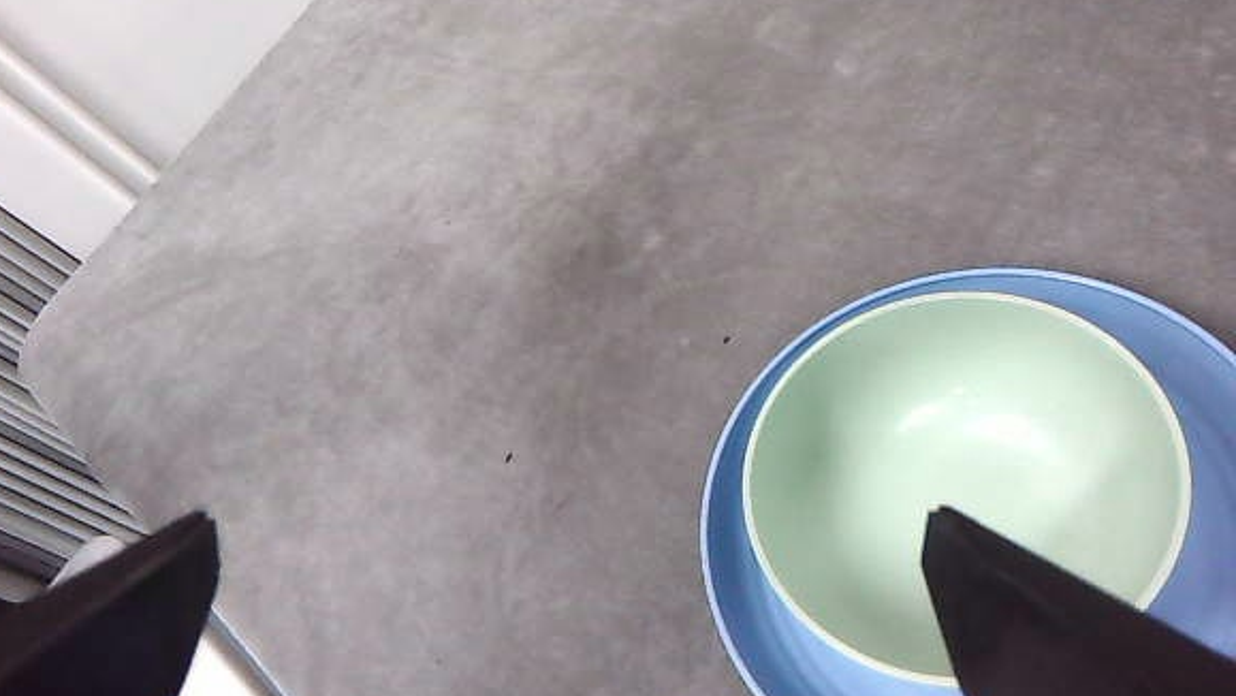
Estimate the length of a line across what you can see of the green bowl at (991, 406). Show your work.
Physical span ≈ 13.7 cm
Edges: (759, 557), (1163, 395)
Span in the image = √((1163 − 759)² + (557 − 395)²) = 435 px
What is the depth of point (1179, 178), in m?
0.392
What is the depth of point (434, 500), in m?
0.485
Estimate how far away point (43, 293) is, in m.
1.391
